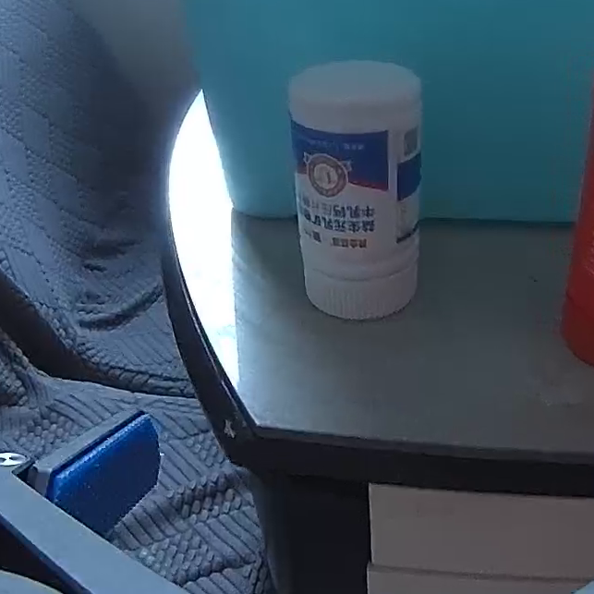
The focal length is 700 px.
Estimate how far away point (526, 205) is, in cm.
33.1
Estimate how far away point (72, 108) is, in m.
0.872
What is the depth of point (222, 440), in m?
0.247
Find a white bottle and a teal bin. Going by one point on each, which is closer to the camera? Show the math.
White bottle: at (359, 187), depth ≈ 24.8 cm
Teal bin: at (487, 28), depth ≈ 27.7 cm
Comparison: 24.8 < 27.7
Closer: white bottle
